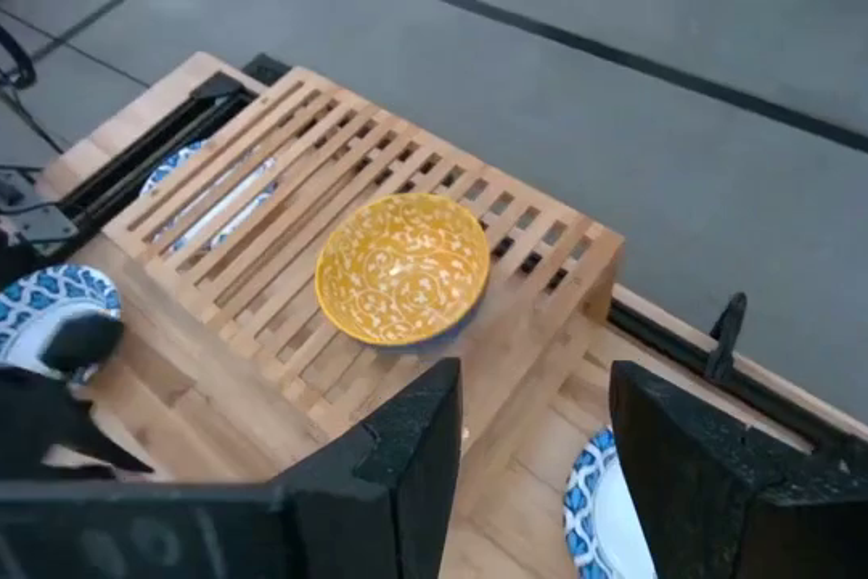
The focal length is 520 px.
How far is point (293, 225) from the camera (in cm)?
46.9
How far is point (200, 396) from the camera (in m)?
0.578
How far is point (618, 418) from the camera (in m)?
0.097
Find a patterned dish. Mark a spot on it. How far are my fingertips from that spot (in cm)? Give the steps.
Where the fingertips would meet: at (540, 381), depth ≈ 10.9 cm
Patterned dish: at (404, 264), depth ≈ 39.0 cm
Forward = object depth − fingertip depth = 39.0 − 10.9 = 28.1 cm
Right of the fingertips ≈ -7.5 cm
Down from the fingertips ≈ -3.9 cm
Total distance = √(forward² + right² + down²) = √(28.1² + (-7.5)² + (-3.9)²) = 29.3 cm
